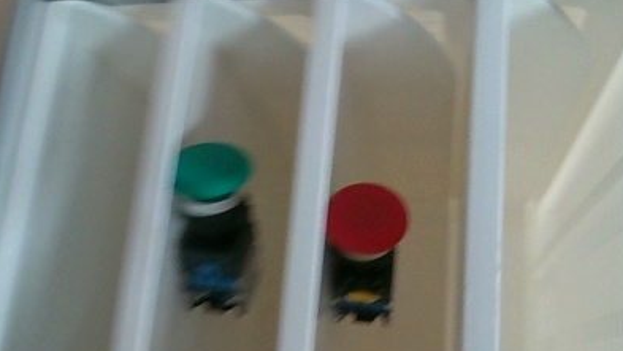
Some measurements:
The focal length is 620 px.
**Question:** Does the green-capped button located at (213,175) measure less than 7.4 cm from side to side?
a: Yes
b: No
**Answer:** a

**Question:** The red button located at (363,224) is how far from the green-capped button located at (213,175)?
a: 6.8 cm
b: 3.3 cm
c: 14.0 cm
**Answer:** a

**Question:** Estimate the distance between the camera and the red button located at (363,224).
a: 12.6 cm
b: 26.8 cm
**Answer:** b

